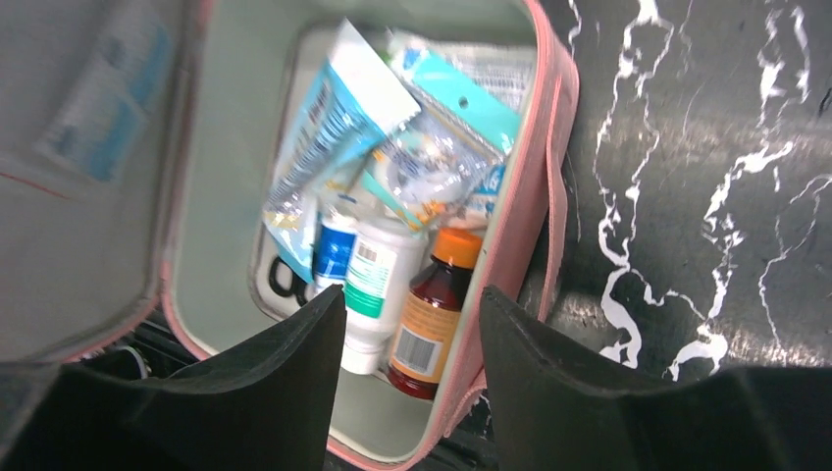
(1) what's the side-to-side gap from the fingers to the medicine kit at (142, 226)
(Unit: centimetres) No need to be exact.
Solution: left 17 centimeters
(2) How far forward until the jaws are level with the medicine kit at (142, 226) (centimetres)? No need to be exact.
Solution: ~10 centimeters
